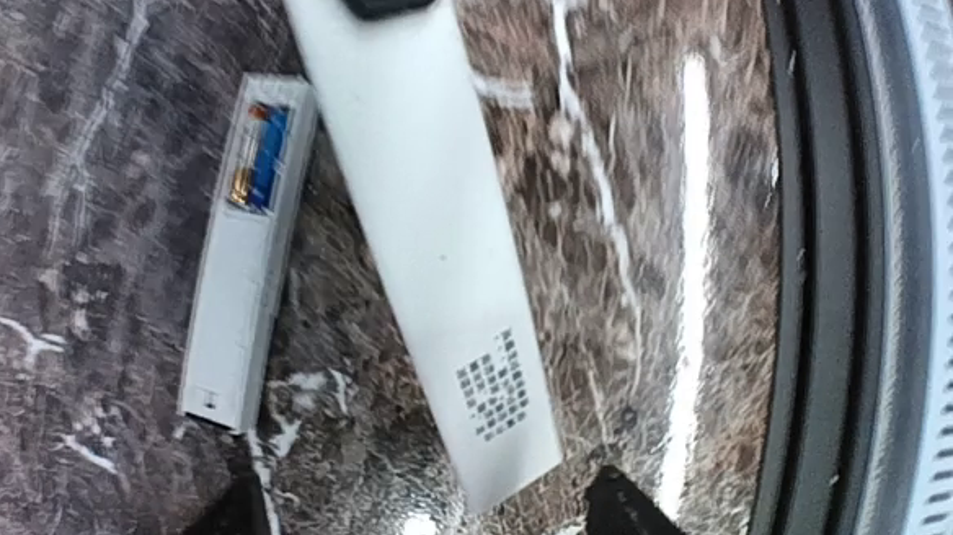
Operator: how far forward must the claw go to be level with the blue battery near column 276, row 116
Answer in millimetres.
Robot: 161mm.
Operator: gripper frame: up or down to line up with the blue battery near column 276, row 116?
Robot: Up.
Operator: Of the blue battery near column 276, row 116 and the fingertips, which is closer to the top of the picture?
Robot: The blue battery near column 276, row 116.
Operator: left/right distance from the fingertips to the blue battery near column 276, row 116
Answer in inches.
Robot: Left 2.4in.
